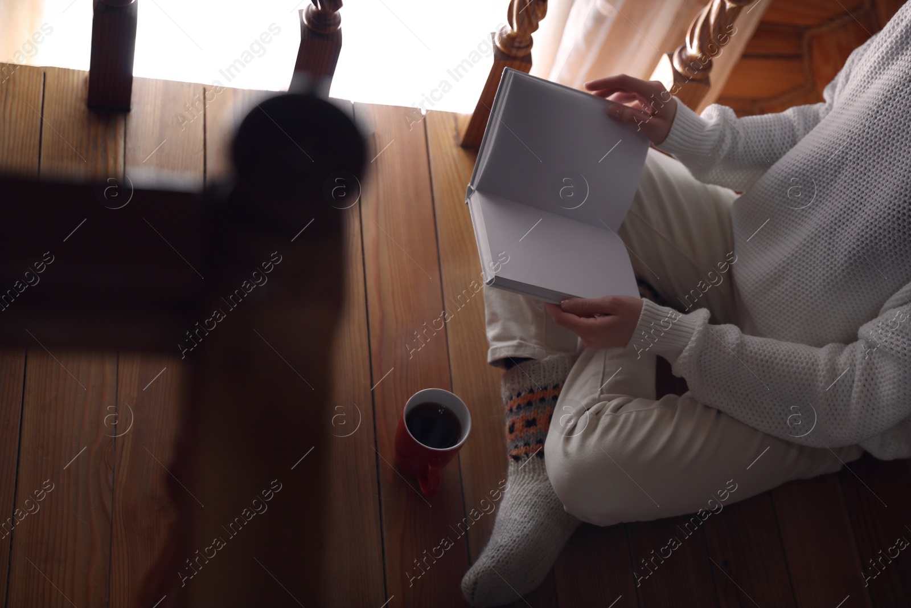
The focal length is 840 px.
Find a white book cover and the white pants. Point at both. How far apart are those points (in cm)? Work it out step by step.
White book cover: pixel (553, 191), depth ≈ 97.4 cm
White pants: pixel (619, 387), depth ≈ 95.1 cm
Offset across the image ≈ 23.7 cm
Depth offset = 97.4 − 95.1 = 2.3 cm
Distance = √(offset across the image² + depth offset²) = √(23.7² + 2.3²) = 23.8 cm
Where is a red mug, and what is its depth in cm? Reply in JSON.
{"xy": [426, 454], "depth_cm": 90.5}
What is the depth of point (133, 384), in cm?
95.5
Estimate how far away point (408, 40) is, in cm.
136.8
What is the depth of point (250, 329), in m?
1.017
